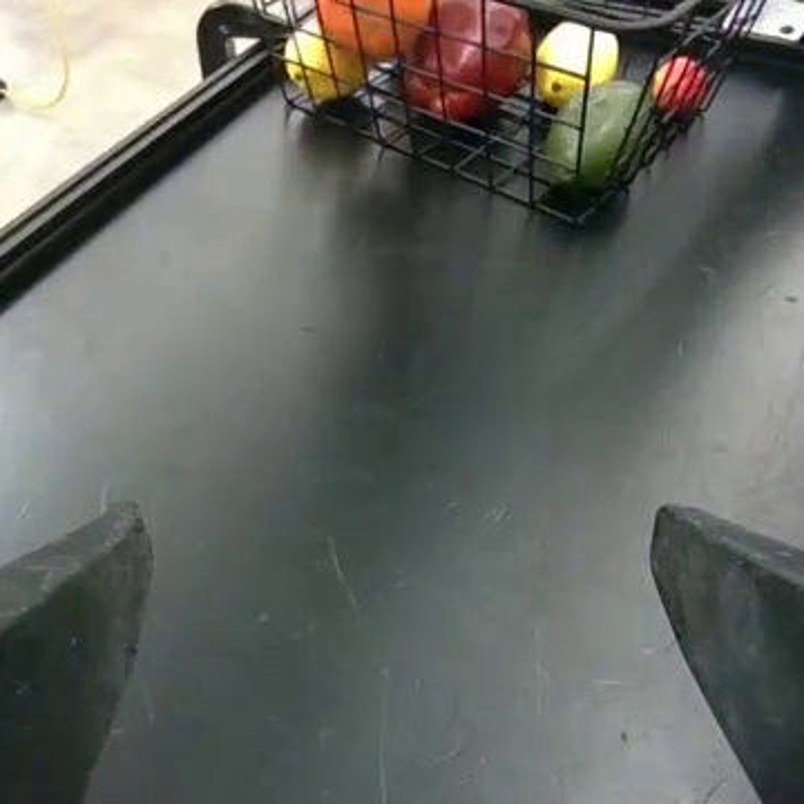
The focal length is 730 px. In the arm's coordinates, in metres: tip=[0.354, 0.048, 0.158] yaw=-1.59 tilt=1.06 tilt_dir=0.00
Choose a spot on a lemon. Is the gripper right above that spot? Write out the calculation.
Lemon: at (561, 56)
Going straight down, the gripper lands at: (390, 796)
Offset right in the image ≈ 0.123 m
Offset up in the image ≈ 0.404 m
Image right, in the arm's axes = (cos(yaw), sin(yaw)) = (cos(-1.59), sin(-1.59)) = (-0.019, -1.000)
Image up, in the arm's axes = (-sin(yaw), cos(yaw)) = (1.000, -0.019)
Move = offset right × image right + offset up × image up = 0.123 × (-0.019, -1.000) + 0.404 × (1.000, -0.019) = (0.402, -0.131) m
Goal = tip + move = (0.354, 0.048) + (0.402, -0.131) = (0.756, -0.083) m
Distance to move = √(0.402² + (-0.131)²) = 0.423 m
Lined up (within 0.02 m)? 0.423 ≥ 0.02, so no
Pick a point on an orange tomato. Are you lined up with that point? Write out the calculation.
Orange tomato: at (387, 36)
Going straight down, the gripper lands at: (390, 796)
Offset right in the image ≈ 0.014 m
Offset up in the image ≈ 0.416 m
Image right, in the arm's axes = (cos(yaw), sin(yaw)) = (cos(-1.59), sin(-1.59)) = (-0.019, -1.000)
Image up, in the arm's axes = (-sin(yaw), cos(yaw)) = (1.000, -0.019)
Move = offset right × image right + offset up × image up = 0.014 × (-0.019, -1.000) + 0.416 × (1.000, -0.019) = (0.416, -0.022) m
Goal = tip + move = (0.354, 0.048) + (0.416, -0.022) = (0.770, 0.026) m
Distance to move = √(0.416² + (-0.022)²) = 0.417 m
Lined up (within 0.02 m)? 0.417 ≥ 0.02, so no
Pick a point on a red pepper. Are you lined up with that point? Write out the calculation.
Red pepper: at (476, 45)
Going straight down, the gripper lands at: (390, 796)
Offset right in the image ≈ 0.064 m
Offset up in the image ≈ 0.369 m
Image right, in the arm's axes = (cos(yaw), sin(yaw)) = (cos(-1.59), sin(-1.59)) = (-0.019, -1.000)
Image up, in the arm's axes = (-sin(yaw), cos(yaw)) = (1.000, -0.019)
Move = offset right × image right + offset up × image up = 0.064 × (-0.019, -1.000) + 0.369 × (1.000, -0.019) = (0.368, -0.071) m
Goal = tip + move = (0.354, 0.048) + (0.368, -0.071) = (0.722, -0.023) m
Distance to move = √(0.368² + (-0.071)²) = 0.375 m
Lined up (within 0.02 m)? 0.375 ≥ 0.02, so no
